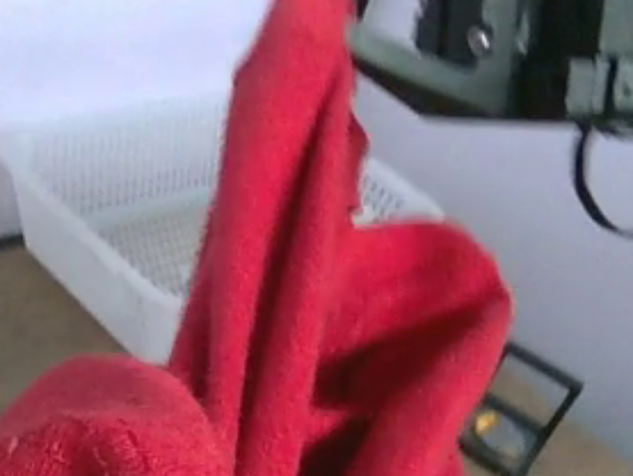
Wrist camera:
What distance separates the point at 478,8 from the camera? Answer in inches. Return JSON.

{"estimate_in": 12.0}

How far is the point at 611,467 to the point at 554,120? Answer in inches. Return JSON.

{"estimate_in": 23.1}

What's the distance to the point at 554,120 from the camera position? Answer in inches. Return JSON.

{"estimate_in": 11.6}

